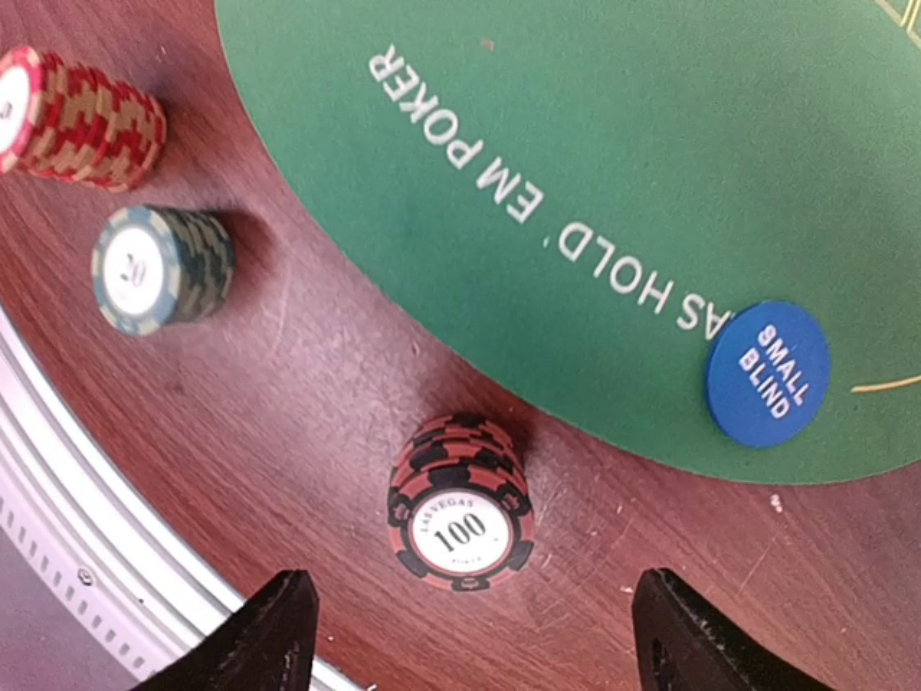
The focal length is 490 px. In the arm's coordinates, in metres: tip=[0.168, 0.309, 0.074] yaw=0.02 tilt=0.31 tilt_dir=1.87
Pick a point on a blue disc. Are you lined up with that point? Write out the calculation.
Blue disc: at (769, 366)
Spot straight below the gripper: (484, 537)
Gap right in the image ~ 0.091 m
Gap up in the image ~ 0.039 m
Image right, in the arm's axes = (cos(yaw), sin(yaw)) = (cos(0.02), sin(0.02)) = (1.000, 0.020)
Image up, in the arm's axes = (-sin(yaw), cos(yaw)) = (-0.020, 1.000)
Move = gap right * image right + gap up * image up = 0.091 * (1.000, 0.020) + 0.039 * (-0.020, 1.000) = (0.090, 0.041) m
Goal = tip + move = (0.168, 0.309) + (0.090, 0.041) = (0.258, 0.350) m
Distance to move = sqrt(0.090**2 + 0.041**2) = 0.099 m
Lined up (within 0.02 m)? 0.099 >= 0.02, so no
